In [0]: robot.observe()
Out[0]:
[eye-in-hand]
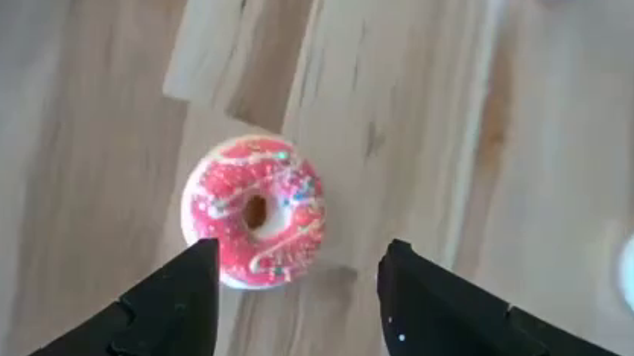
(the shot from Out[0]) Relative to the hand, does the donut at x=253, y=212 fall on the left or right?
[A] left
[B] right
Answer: A
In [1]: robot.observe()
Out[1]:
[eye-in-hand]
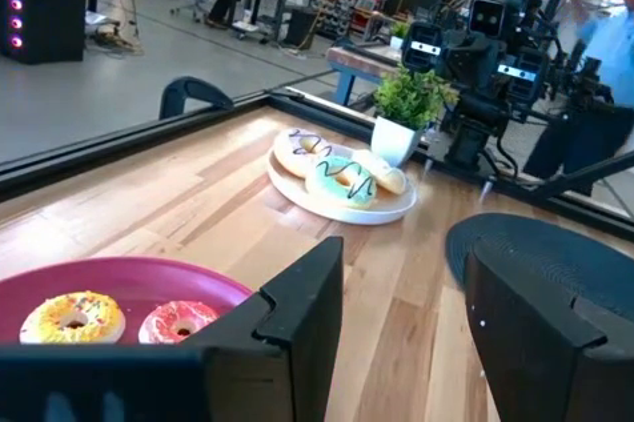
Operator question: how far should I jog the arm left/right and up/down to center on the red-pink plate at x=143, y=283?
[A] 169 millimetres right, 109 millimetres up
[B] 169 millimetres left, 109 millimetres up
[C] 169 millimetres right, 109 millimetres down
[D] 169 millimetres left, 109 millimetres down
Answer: D
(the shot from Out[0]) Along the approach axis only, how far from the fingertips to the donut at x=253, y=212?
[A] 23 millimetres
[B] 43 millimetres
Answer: B
